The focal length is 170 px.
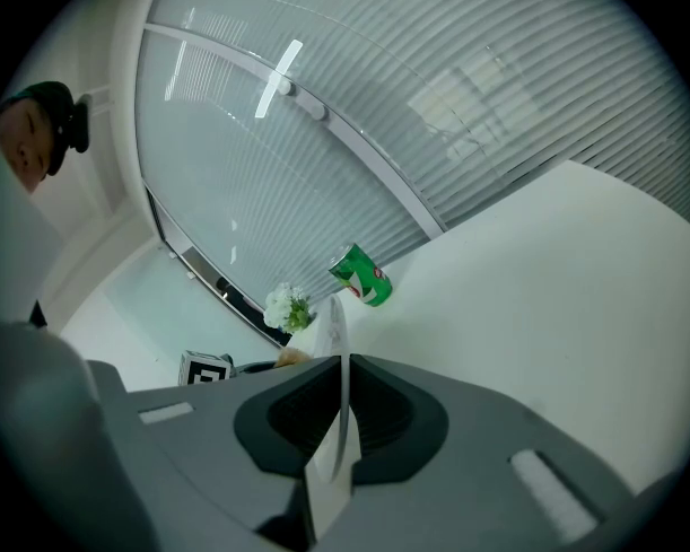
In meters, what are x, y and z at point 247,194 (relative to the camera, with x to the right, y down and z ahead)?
(-0.321, -0.267, 0.489)

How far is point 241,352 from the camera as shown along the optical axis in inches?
63.16

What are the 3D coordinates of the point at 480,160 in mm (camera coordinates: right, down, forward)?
(241, -206, 219)

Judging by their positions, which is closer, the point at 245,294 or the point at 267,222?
the point at 267,222

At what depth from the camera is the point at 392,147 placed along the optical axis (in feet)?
0.89

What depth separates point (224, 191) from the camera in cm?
51.7

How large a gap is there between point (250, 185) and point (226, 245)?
44.0 cm

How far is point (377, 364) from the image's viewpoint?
9.4 cm

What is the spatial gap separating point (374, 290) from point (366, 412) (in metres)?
0.20

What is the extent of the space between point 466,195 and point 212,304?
2202mm

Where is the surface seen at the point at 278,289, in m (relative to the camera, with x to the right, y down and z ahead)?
(-0.206, 0.042, 0.508)

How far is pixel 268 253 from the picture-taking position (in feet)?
2.14

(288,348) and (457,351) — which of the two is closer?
(457,351)

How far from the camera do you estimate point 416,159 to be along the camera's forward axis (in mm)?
270

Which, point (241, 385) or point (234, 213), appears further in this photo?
point (234, 213)

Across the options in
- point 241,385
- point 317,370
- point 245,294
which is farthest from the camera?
point 245,294

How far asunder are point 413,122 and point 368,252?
0.32m

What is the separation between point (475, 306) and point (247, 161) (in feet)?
2.01

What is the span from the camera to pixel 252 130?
1.095 feet

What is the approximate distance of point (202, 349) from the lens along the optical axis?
4.490 ft

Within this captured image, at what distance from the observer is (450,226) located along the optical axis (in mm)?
326

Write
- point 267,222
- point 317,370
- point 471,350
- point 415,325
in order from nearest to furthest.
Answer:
point 317,370, point 471,350, point 415,325, point 267,222

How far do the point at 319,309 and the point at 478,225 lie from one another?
0.48 m
